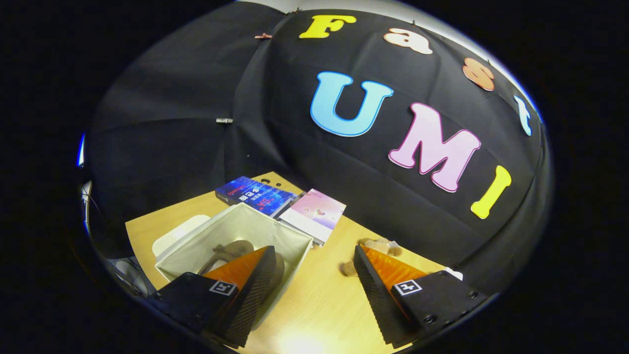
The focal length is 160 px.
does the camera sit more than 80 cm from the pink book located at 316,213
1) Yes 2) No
2)
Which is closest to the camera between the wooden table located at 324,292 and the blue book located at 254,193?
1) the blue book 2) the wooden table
2)
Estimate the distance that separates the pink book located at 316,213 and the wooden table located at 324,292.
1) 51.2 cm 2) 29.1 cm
2)
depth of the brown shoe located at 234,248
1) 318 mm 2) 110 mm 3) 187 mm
1)
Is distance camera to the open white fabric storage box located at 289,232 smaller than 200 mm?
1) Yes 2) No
2)
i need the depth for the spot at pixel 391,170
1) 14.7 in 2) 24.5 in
2)
